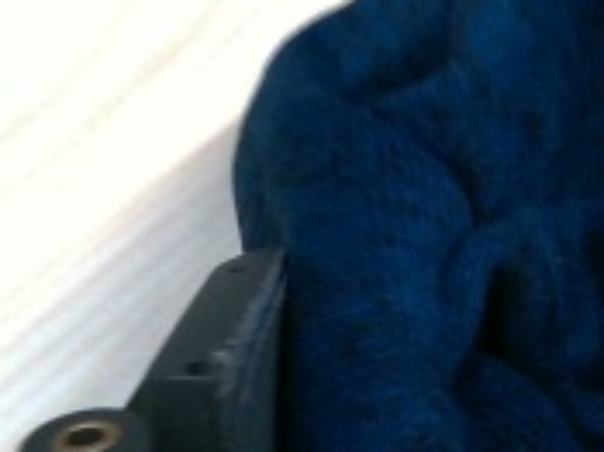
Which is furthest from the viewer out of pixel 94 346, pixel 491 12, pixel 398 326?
pixel 94 346

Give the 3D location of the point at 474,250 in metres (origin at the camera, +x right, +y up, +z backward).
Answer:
(0.031, -0.004, -0.131)

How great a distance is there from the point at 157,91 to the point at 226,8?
0.041 meters

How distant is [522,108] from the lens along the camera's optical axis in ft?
0.495

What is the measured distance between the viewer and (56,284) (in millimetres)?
182

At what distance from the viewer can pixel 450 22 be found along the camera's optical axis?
6.28 inches

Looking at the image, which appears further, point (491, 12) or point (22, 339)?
point (22, 339)

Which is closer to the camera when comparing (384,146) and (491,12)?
(384,146)

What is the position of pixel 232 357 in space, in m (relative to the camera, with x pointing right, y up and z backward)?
(-0.007, -0.013, -0.076)

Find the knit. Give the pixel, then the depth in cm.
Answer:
(498, 312), 14.1 cm

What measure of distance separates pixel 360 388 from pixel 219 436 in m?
0.024

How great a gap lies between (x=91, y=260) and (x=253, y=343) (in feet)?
0.365

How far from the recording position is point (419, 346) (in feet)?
0.311

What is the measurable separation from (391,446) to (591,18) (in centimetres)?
11.0

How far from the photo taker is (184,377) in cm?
7.2

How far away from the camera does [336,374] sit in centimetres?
9.2

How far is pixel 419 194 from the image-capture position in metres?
0.123

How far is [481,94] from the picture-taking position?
0.469ft
